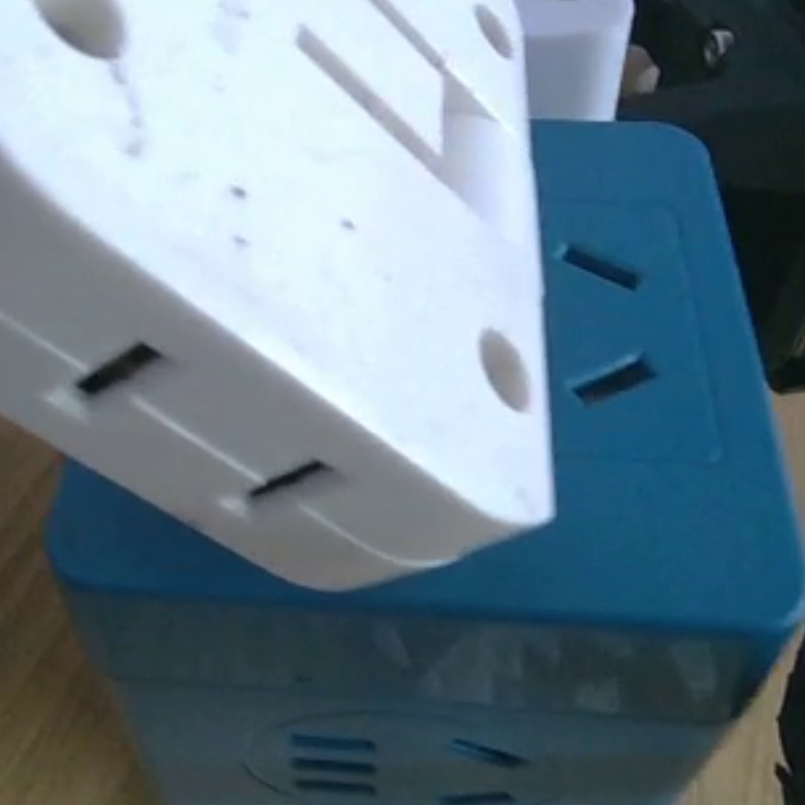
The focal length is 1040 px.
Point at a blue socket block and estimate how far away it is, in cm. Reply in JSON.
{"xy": [523, 695], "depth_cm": 8.0}
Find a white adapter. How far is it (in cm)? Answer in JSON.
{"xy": [141, 88], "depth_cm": 5.3}
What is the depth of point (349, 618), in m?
0.074
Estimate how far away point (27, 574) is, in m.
0.153
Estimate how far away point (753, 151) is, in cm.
17.8
